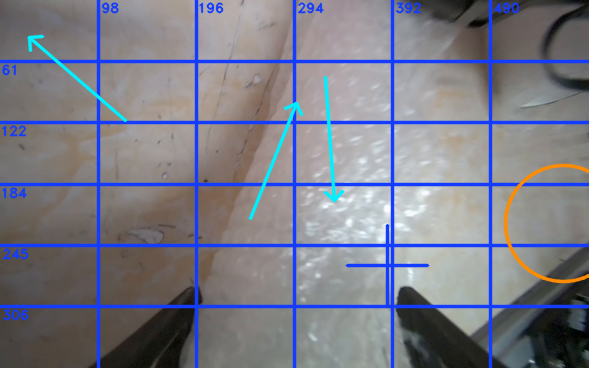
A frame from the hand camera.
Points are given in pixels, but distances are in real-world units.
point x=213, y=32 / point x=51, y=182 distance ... 5 inches
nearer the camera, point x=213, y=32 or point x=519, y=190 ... point x=213, y=32
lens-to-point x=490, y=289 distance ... 9 inches
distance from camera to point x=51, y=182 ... 4 inches
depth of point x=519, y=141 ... 11 inches
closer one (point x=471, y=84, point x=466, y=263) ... point x=466, y=263
